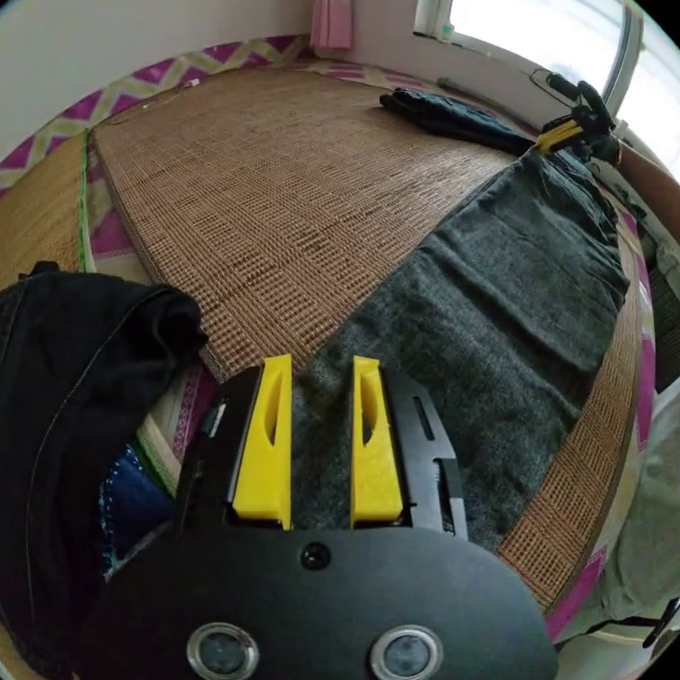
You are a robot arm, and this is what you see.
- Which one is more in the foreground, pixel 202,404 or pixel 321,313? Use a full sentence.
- Out of pixel 202,404 and pixel 321,313, closest to the camera is pixel 202,404.
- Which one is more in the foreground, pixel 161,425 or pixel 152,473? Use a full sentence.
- Out of pixel 161,425 and pixel 152,473, closest to the camera is pixel 152,473.
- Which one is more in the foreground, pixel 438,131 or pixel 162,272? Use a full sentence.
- Out of pixel 438,131 and pixel 162,272, closest to the camera is pixel 162,272.
